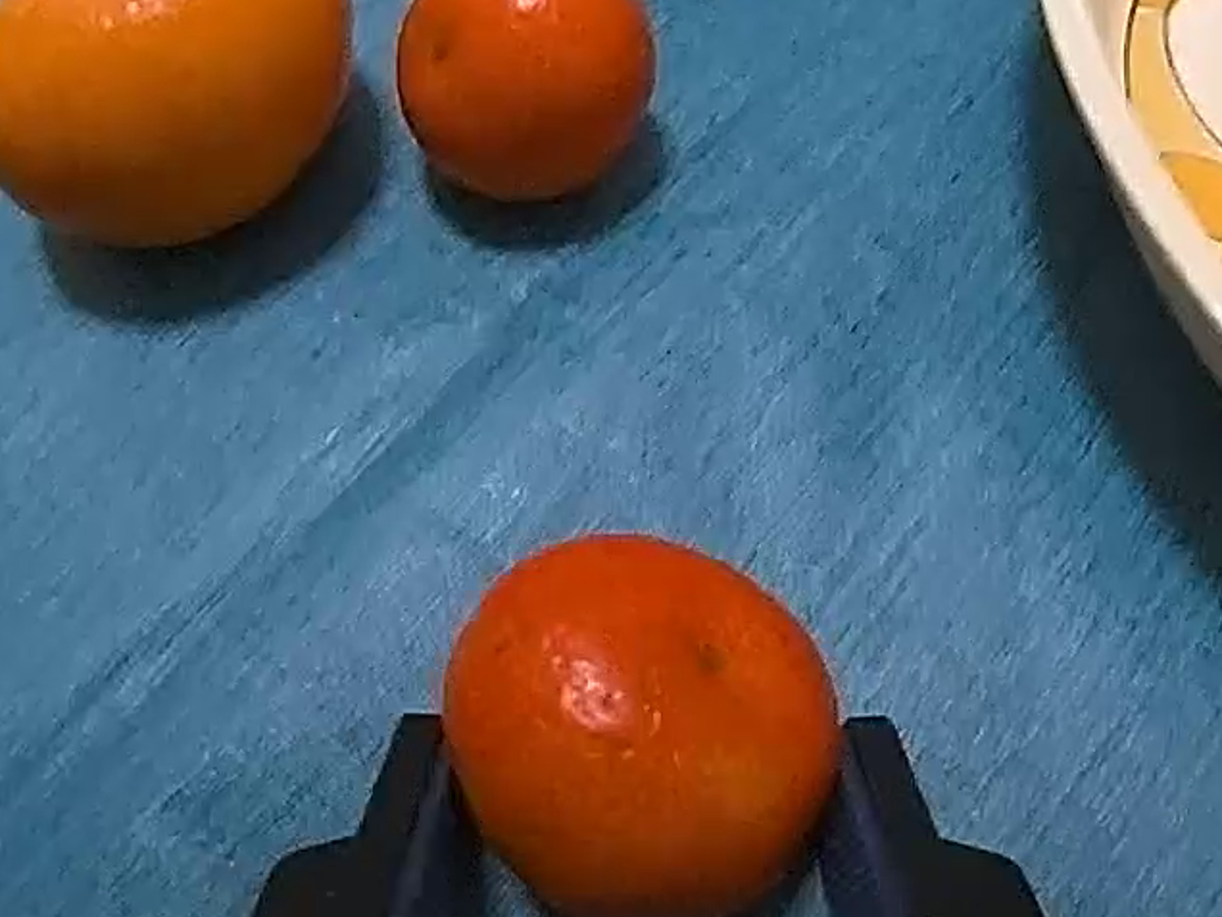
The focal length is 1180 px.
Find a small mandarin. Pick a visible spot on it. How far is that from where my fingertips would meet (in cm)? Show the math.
Where the fingertips would meet: pixel (646, 786), depth ≈ 12.9 cm
Small mandarin: pixel (640, 723), depth ≈ 10.1 cm
Forward = object depth - fingertip depth = 10.1 - 12.9 = -2.8 cm
Right of the fingertips ≈ -0.1 cm
Down from the fingertips ≈ -1.4 cm
Total distance = sqrt(forward^2 + right^2 + down^2) = sqrt((-2.8)^2 + (-0.1)^2 + (-1.4)^2) = 3.1 cm
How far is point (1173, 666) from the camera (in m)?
0.129
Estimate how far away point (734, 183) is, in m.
0.164
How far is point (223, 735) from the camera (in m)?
0.132
